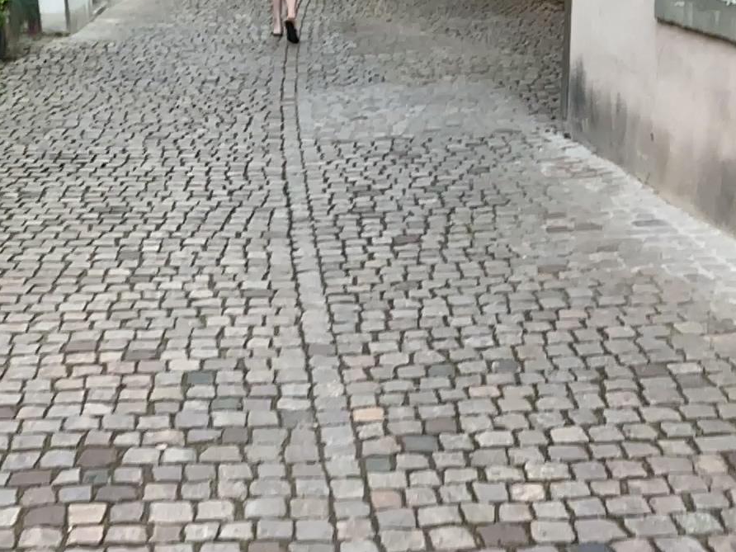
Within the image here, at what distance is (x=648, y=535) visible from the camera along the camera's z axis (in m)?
2.94

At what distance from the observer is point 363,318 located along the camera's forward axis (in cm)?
431

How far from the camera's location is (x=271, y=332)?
4.22m

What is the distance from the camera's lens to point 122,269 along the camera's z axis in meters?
4.84

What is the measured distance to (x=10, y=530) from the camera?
298 centimetres

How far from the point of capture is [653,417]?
352 cm

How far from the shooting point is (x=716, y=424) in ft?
11.4

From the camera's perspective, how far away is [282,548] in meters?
2.93

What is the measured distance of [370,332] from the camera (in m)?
4.20
